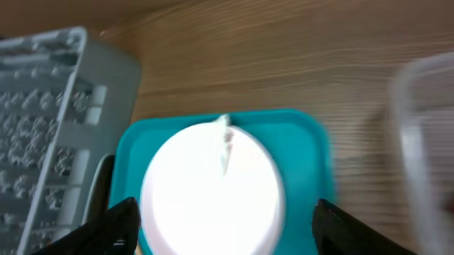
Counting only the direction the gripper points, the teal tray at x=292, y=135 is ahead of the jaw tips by 172mm.
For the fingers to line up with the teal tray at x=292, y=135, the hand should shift 79mm to the right.
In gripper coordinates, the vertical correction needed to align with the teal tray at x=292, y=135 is 52mm down.
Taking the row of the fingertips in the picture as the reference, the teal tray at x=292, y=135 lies above it.
